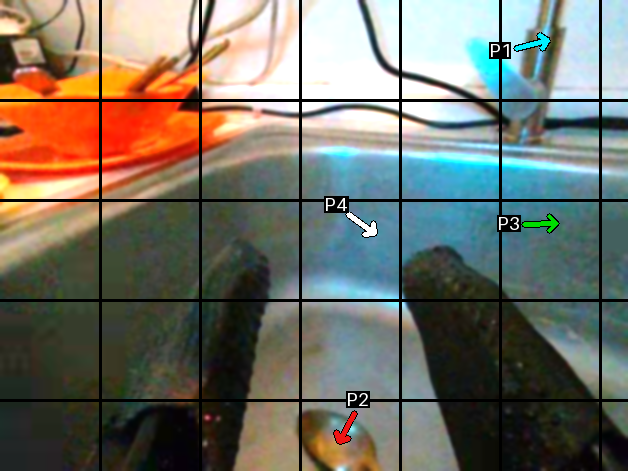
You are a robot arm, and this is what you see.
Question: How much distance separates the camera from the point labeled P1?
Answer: 30.0cm.

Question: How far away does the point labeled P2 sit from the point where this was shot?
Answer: 29.1cm.

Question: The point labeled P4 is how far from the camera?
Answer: 37.5cm.

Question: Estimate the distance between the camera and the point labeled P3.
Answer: 30.4cm.

